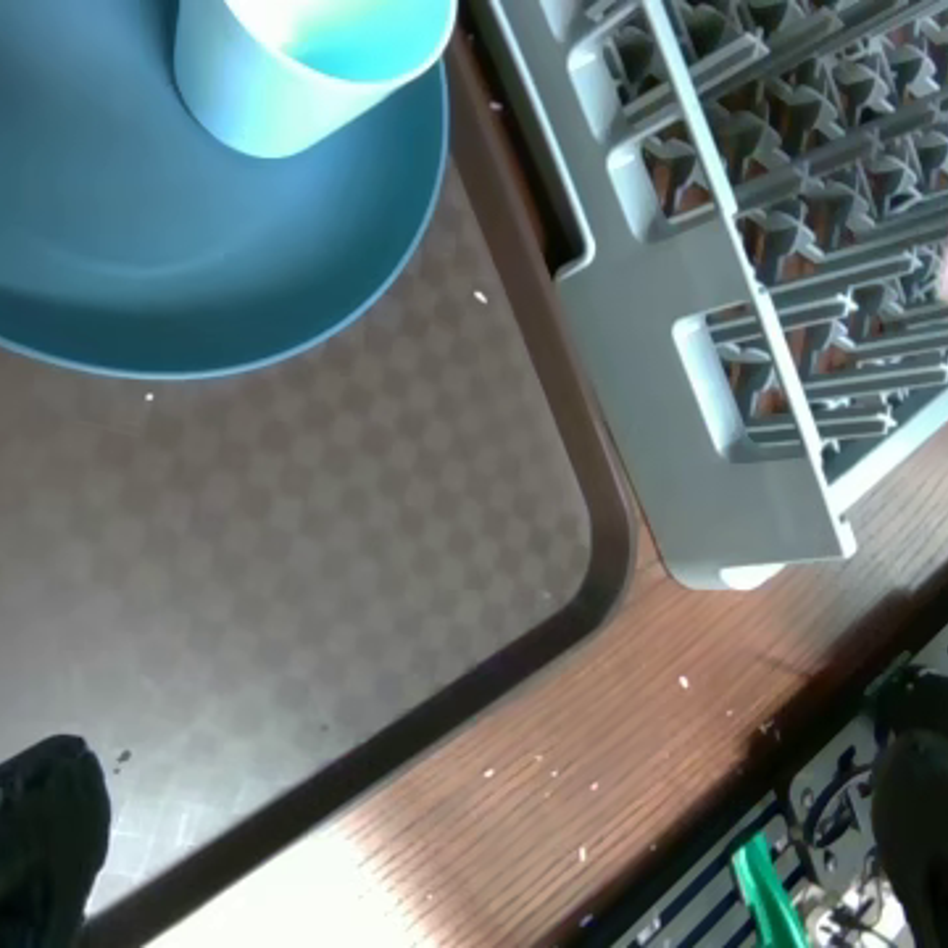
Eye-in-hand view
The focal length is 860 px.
**Question:** When listing objects in order starting from the image's right edge, does the light-blue plastic cup come after or before the gripper?
**Answer:** after

**Question:** Is the light-blue plastic cup's pixel x-coordinate less than half the image width?
**Answer:** yes

